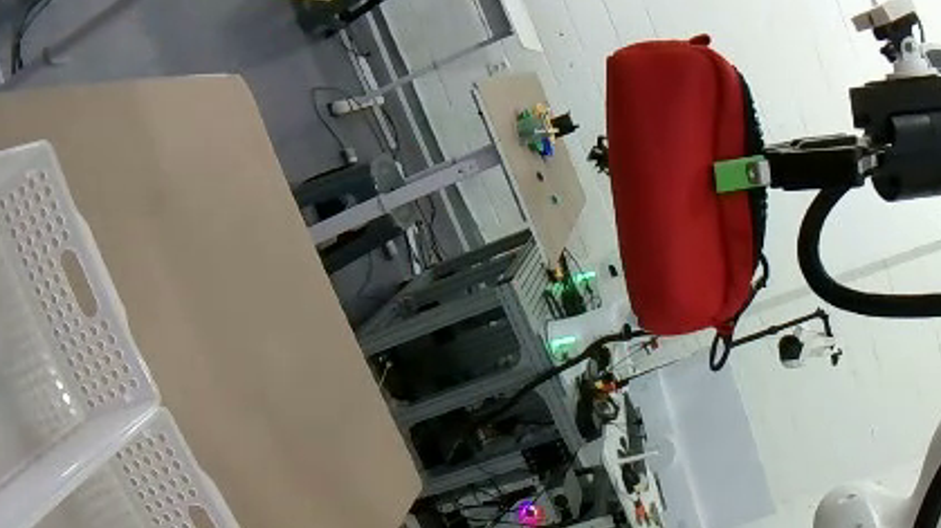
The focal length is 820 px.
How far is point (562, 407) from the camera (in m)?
2.665
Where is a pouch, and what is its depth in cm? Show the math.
Pixel: (681, 185)
Edge pixels: (674, 41), (698, 332)
Apparent size = √((698 − 674)² + (332 − 41)²) = 292 px
True size ≈ 20.5 cm
Depth = focal length × true size / apparent size = 820 × 20.5 / 292 = 57.6 cm
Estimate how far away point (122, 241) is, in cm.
63.4
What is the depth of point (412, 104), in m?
3.949
